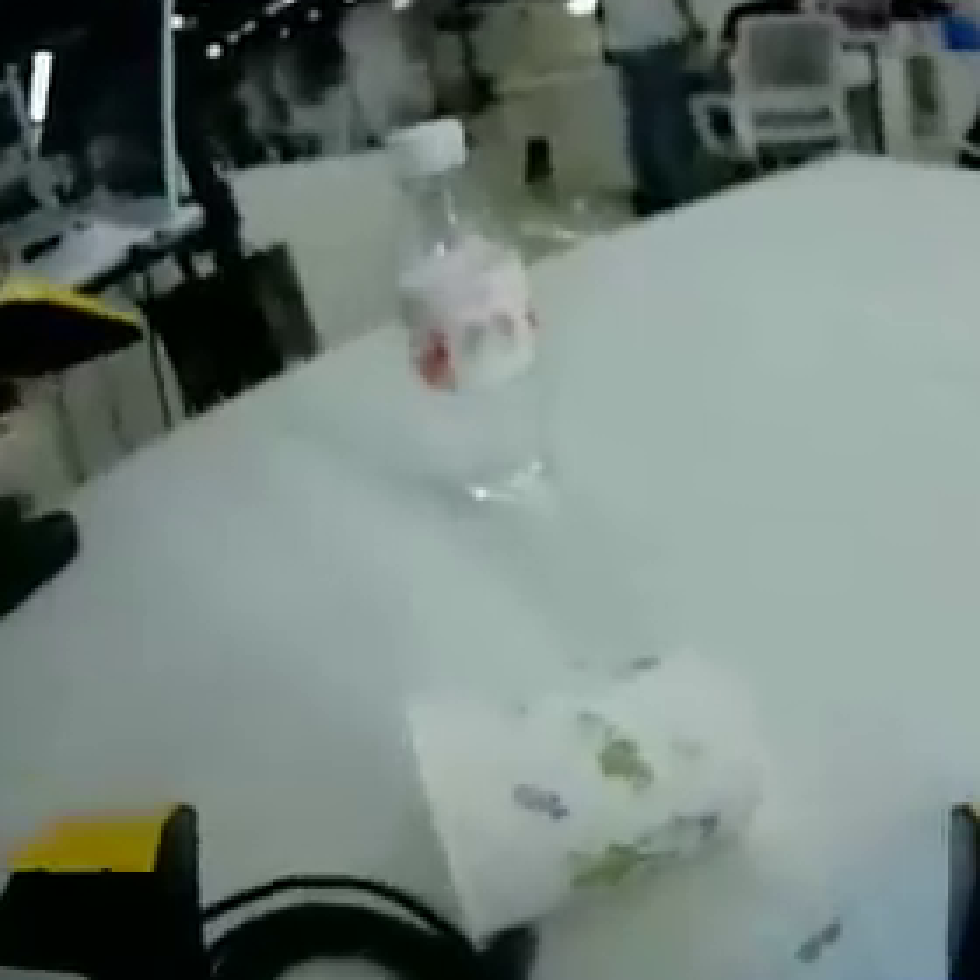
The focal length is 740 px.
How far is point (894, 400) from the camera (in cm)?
37.0
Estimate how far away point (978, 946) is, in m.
0.07
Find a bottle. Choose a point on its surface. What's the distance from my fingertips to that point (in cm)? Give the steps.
Where the fingertips would meet: at (629, 796), depth ≈ 12.8 cm
Bottle: at (463, 281), depth ≈ 29.6 cm
Ahead = object depth − fingertip depth = 29.6 − 12.8 = 16.8 cm
Right of the fingertips ≈ -5.4 cm
Down from the fingertips ≈ -14.3 cm
Total distance = √(ahead² + right² + down²) = √(16.8² + (-5.4)² + (-14.3)²) = 22.7 cm
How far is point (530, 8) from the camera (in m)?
4.14
